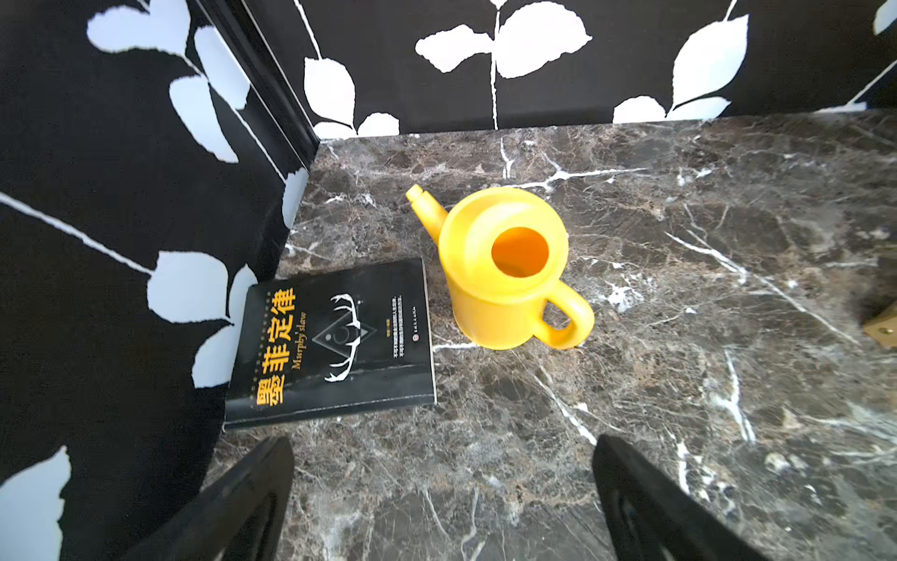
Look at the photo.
distance from the black book at (334, 353) to the yellow watering can at (500, 238) is roughly 201 mm
The maximum extent of the black book at (334, 353) is roughly 208 mm.
Side to side, the width of the black book at (334, 353) is about 144 mm.
Comparing how far the yellow watering can at (500, 238) and the black book at (334, 353) are from the camera, the nearer is the yellow watering can.
